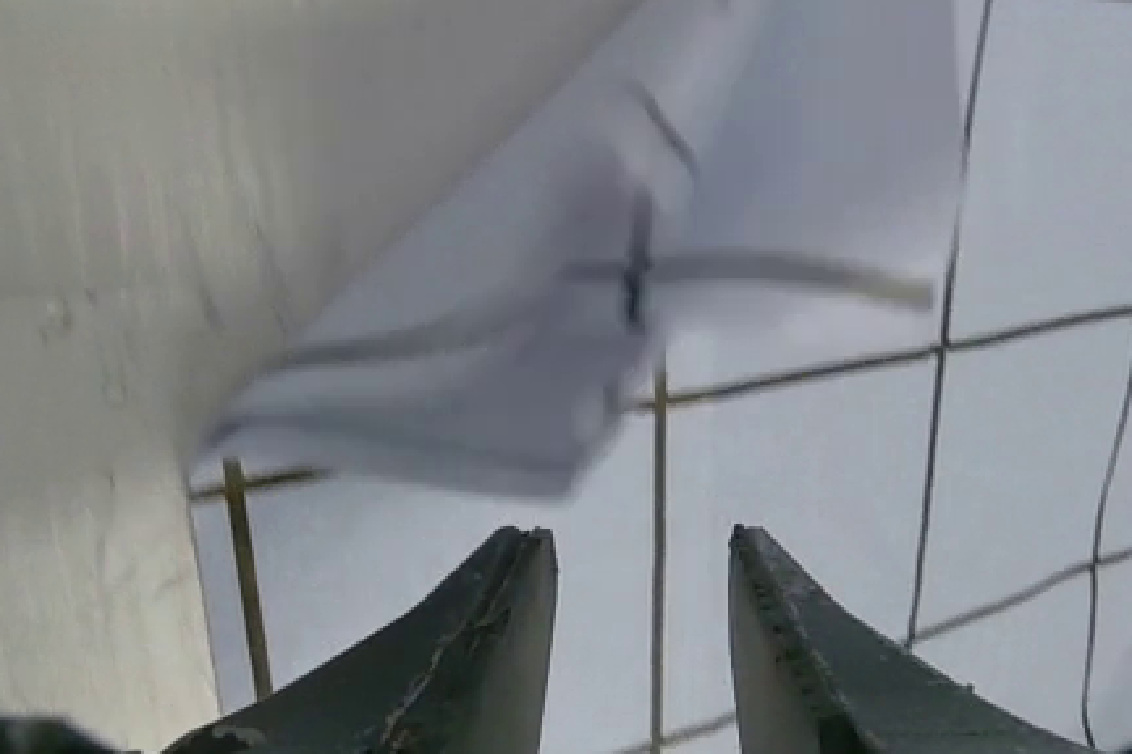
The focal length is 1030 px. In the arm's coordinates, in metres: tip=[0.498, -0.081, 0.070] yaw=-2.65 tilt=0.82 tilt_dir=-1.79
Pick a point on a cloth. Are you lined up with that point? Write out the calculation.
Cloth: at (1107, 179)
Where the gripper would land if lowered vertically: (494, 465)
Offset right in the picture ≈ 0.179 m
Offset up in the picture ≈ 0.045 m
Picture right, in the arm's axes = (cos(yaw), sin(yaw)) = (cos(-2.65), sin(-2.65)) = (-0.882, -0.472)
Picture up, in the arm's axes = (-sin(yaw), cos(yaw)) = (0.472, -0.882)
Move = offset right * picture right + offset up * picture up = 0.179 * (-0.882, -0.472) + 0.045 * (0.472, -0.882) = (-0.137, -0.124) m
Goal = tip + move = (0.498, -0.081) + (-0.137, -0.124) = (0.361, -0.205) m
Length of the move = sqrt((-0.137)^2 + (-0.124)^2) = 0.185 m
Lined up (within 0.02 m)? 0.185 >= 0.02, so no
